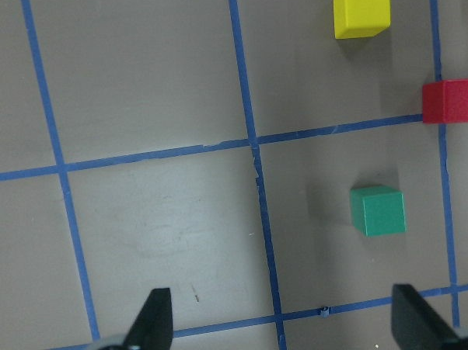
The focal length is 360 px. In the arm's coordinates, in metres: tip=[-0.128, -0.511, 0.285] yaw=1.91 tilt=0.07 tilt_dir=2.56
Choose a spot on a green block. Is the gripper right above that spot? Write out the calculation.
Green block: pixel (377, 206)
Where the gripper would land: (249, 194)
Gap right in the image ≈ 0.144 m
Gap up in the image ≈ -0.010 m
Image right, in the arm's axes = (cos(yaw), sin(yaw)) = (cos(1.91), sin(1.91)) = (-0.333, 0.943)
Image up, in the arm's axes = (-sin(yaw), cos(yaw)) = (-0.943, -0.333)
Move = gap right * image right + gap up * image up = 0.144 * (-0.333, 0.943) + (-0.010) * (-0.943, -0.333) = (-0.039, 0.139) m
New position = tip + move = (-0.128, -0.511) + (-0.039, 0.139) = (-0.167, -0.372) m
Length of the move = sqrt((-0.039)^2 + 0.139^2) = 0.144 m
Lined up (within 0.02 m)? 0.144 >= 0.02, so no
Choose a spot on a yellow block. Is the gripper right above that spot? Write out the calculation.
Yellow block: pixel (361, 2)
Where the gripper would land: (249, 194)
Gap right in the image ≈ 0.122 m
Gap up in the image ≈ 0.214 m
Image right, in the arm's axes = (cos(yaw), sin(yaw)) = (cos(1.91), sin(1.91)) = (-0.333, 0.943)
Image up, in the arm's axes = (-sin(yaw), cos(yaw)) = (-0.943, -0.333)
Move = gap right * image right + gap up * image up = 0.122 * (-0.333, 0.943) + 0.214 * (-0.943, -0.333) = (-0.242, 0.044) m
New position = tip + move = (-0.128, -0.511) + (-0.242, 0.044) = (-0.370, -0.467) m
Length of the move = sqrt((-0.242)^2 + 0.044^2) = 0.246 m
Lined up (within 0.02 m)? 0.246 >= 0.02, so no
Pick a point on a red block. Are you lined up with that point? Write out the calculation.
Red block: pixel (452, 101)
Where the gripper would land: (249, 194)
Gap right in the image ≈ 0.228 m
Gap up in the image ≈ 0.107 m
Image right, in the arm's axes = (cos(yaw), sin(yaw)) = (cos(1.91), sin(1.91)) = (-0.333, 0.943)
Image up, in the arm's axes = (-sin(yaw), cos(yaw)) = (-0.943, -0.333)
Move = gap right * image right + gap up * image up = 0.228 * (-0.333, 0.943) + 0.107 * (-0.943, -0.333) = (-0.177, 0.179) m
New position = tip + move = (-0.128, -0.511) + (-0.177, 0.179) = (-0.305, -0.332) m
Length of the move = sqrt((-0.177)^2 + 0.179^2) = 0.252 m
Lined up (within 0.02 m)? 0.252 >= 0.02, so no
